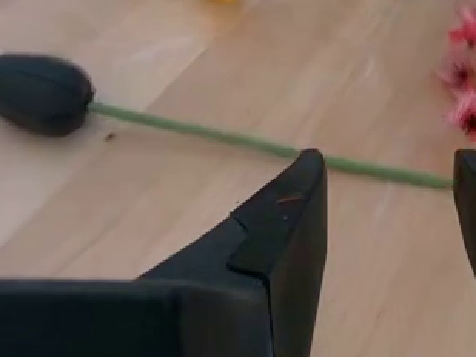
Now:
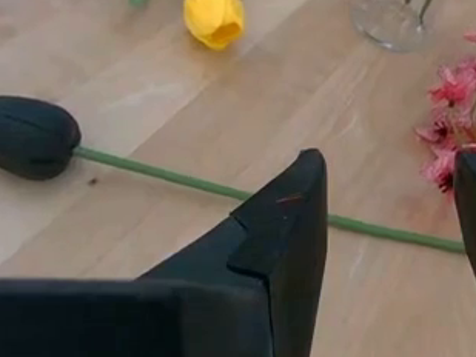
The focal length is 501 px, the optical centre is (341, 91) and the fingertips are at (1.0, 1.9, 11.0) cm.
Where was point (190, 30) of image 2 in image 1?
out of view
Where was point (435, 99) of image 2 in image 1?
[454, 40]
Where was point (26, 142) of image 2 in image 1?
[41, 99]
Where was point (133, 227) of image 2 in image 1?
[152, 183]
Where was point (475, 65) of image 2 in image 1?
out of view
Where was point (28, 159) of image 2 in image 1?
[44, 116]
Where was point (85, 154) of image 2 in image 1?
[100, 110]
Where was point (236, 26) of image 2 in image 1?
out of view
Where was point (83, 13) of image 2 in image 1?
out of view
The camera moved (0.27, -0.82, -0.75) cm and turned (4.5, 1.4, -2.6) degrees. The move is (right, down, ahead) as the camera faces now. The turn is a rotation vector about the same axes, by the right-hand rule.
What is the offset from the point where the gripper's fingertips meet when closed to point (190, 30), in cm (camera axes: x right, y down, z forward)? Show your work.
Same point in image 1: out of view, so can't triangulate
Depth ≈ 28.3 cm
Right of the camera = (x - centre x) · depth / focal length = (190 - 341) · 28.3 / 501 = -8.5 cm
Down from the camera = (y - centre y) · depth / focal length = (30 - 91) · 28.3 / 501 = -3.4 cm
From the fingertips = (right, down, depth) - fingertips = (-8.5, -3.4, 28.3) - (1.0, 1.9, 11.0) = (-9.5, -5.3, 17.3) cm
Between the fingers? no
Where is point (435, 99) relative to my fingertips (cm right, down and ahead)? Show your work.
Same point in image 1: (454, 40)
Lens distortion: small
Corrected for the turn = (454, 40) rotated by (-4.5, -1.4, 2.6) degrees = (442, 85)
Disparity in y = 85 - 99 = -14 px
Pixels from centre = 85 - 91 = -6 px
Depth = (focal length · move down - pixels from centre · move ahead) / disparity = (501 · (-0.82) - (-6) · (-0.75)) / (-14) = (-410.82 - 4.5) / (-14) = -415.32 / (-14) = 29.7 cm
Right of the camera = (x - centre x) · depth / focal length = (435 - 341) · 29.7 / 501 = 5.6 cm
Down from the camera = (y - centre y) · depth / focal length = (99 - 91) · 29.7 / 501 = 0.5 cm
From the fingertips = (right, down, depth) - fingertips = (5.6, 0.5, 29.7) - (1.0, 1.9, 11.0) = (4.6, -1.4, 18.7) cm
Between the fingers? no
